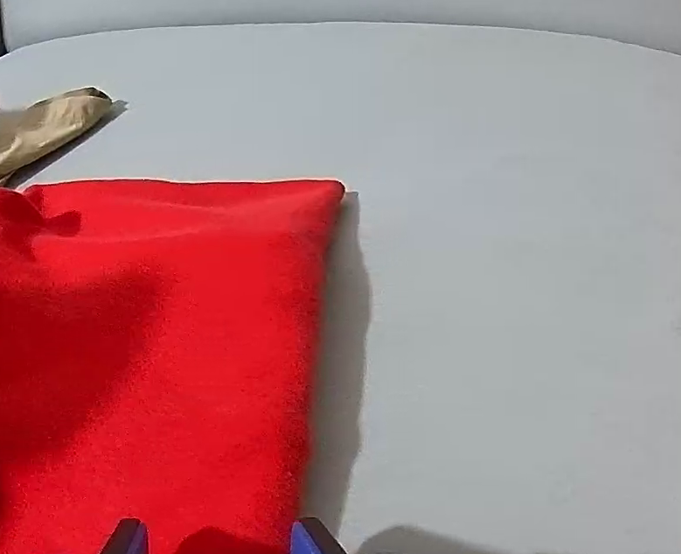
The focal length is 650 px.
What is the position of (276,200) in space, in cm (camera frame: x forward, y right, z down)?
(32.4, -3.1, -3.8)

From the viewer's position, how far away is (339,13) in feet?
1.979

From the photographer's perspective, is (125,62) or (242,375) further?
(125,62)

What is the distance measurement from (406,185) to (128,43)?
1.337ft

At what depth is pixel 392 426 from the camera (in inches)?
9.55

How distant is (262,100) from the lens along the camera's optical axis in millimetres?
466

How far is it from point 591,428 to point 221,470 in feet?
0.468

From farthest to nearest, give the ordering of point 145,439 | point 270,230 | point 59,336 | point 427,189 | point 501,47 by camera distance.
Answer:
1. point 501,47
2. point 427,189
3. point 270,230
4. point 59,336
5. point 145,439

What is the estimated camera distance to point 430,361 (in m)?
0.266

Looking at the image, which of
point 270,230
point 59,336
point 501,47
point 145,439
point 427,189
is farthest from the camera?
point 501,47

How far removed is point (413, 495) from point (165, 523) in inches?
3.49

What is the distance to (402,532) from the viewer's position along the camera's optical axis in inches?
8.19

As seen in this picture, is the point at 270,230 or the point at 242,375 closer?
the point at 242,375

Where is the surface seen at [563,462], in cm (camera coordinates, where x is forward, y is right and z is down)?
(22.6, 8.5, 6.5)

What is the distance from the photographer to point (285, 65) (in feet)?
1.677

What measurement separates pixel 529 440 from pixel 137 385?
14.6 cm

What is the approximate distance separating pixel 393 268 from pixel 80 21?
0.590 m

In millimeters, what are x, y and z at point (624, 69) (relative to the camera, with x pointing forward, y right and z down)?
(469, 230, -169)

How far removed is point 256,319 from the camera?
0.238 metres

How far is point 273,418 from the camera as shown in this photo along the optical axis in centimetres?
20.5

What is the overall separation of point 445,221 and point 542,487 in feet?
0.511

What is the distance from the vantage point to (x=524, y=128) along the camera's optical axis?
15.96 inches

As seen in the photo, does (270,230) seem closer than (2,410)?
No
